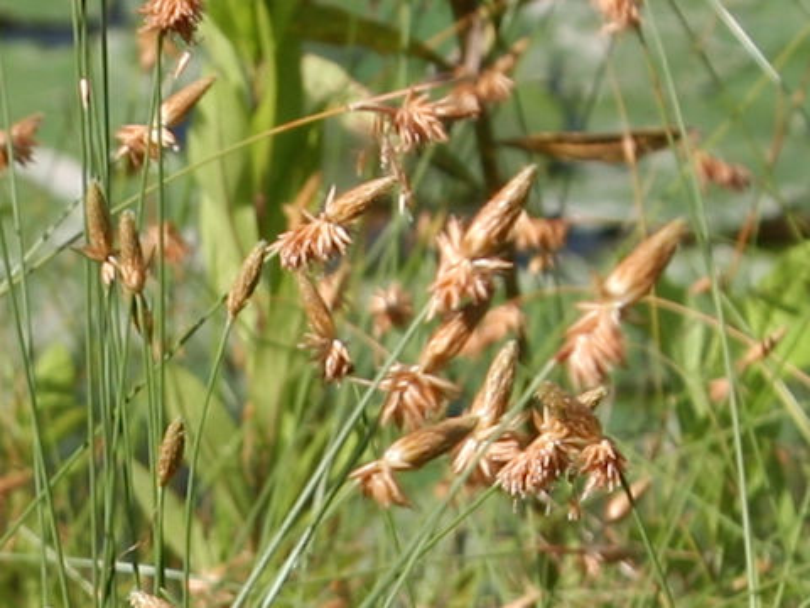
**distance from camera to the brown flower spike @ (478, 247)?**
Roughly 0.384 m

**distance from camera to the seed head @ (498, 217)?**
Roughly 0.386 m

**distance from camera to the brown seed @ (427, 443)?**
Roughly 0.393 m

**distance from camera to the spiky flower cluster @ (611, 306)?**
Roughly 0.385 m

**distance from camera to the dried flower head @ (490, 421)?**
Roughly 0.399 m

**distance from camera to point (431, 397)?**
Roughly 0.409 m

